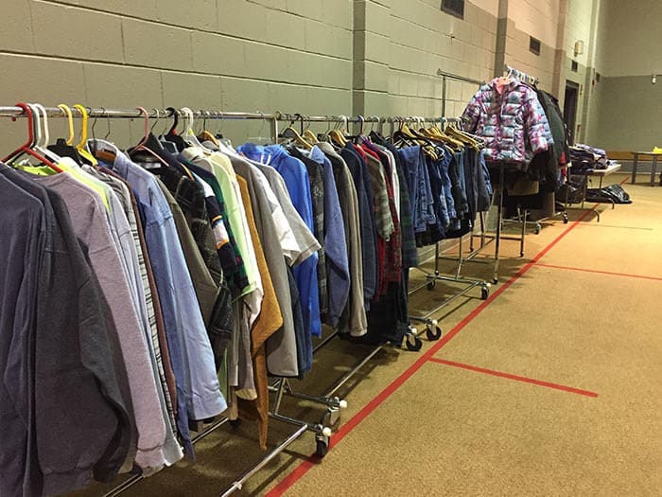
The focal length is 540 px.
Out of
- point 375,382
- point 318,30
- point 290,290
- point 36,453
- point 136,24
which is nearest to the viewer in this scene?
point 36,453

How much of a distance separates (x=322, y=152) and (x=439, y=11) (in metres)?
3.44

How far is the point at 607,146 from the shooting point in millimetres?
14211

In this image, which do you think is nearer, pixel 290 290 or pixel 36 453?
pixel 36 453

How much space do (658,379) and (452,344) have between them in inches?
45.8

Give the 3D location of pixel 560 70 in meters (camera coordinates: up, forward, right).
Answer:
(2.92, 8.90, 3.76)

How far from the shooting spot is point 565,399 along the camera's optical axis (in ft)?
9.27

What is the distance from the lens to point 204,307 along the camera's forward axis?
156 centimetres

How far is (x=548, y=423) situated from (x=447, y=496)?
78 centimetres

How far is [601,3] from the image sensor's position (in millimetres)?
12141

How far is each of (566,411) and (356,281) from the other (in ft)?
4.31

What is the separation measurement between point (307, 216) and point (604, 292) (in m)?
3.44

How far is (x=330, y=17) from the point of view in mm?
3684

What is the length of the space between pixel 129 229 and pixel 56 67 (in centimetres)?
123

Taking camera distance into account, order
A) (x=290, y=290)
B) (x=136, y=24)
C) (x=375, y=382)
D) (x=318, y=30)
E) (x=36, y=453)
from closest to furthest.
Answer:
1. (x=36, y=453)
2. (x=290, y=290)
3. (x=136, y=24)
4. (x=375, y=382)
5. (x=318, y=30)

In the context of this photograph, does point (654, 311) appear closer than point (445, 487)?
No

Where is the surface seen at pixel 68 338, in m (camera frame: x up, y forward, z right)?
(-0.19, 1.17, -0.56)

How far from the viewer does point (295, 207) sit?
2.07 meters

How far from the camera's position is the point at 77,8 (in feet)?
7.23

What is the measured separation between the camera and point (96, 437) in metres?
1.21

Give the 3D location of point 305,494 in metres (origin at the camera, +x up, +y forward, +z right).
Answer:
(-0.96, 2.13, -0.10)

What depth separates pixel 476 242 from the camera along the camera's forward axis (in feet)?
21.0

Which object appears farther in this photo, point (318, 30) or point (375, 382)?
point (318, 30)
